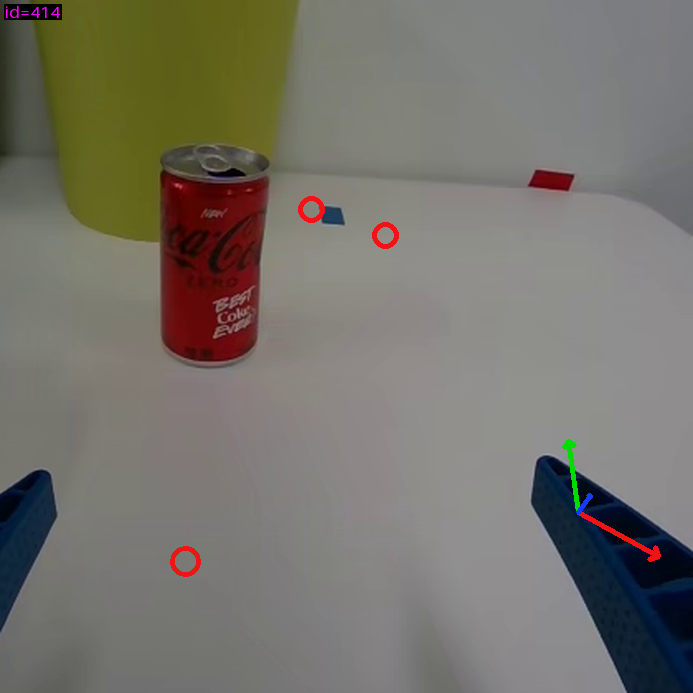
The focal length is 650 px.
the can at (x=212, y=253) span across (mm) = 49
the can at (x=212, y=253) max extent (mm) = 111
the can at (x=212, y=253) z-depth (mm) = 303
